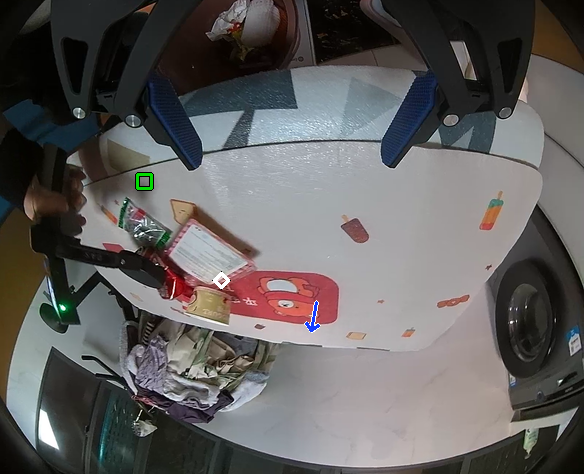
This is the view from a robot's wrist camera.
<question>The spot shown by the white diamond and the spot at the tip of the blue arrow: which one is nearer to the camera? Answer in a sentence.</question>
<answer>Comparing the spot shown by the white diamond with the spot at the tip of the blue arrow, the nearer to the camera is the spot shown by the white diamond.</answer>
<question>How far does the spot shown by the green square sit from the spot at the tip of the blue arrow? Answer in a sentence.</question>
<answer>A straight line from the spot at the tip of the blue arrow to the spot shown by the green square would be 42.0 cm long.</answer>
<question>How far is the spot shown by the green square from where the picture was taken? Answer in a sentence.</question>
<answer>Relative to the camera, the spot shown by the green square sits at a depth of 23.0 cm.</answer>
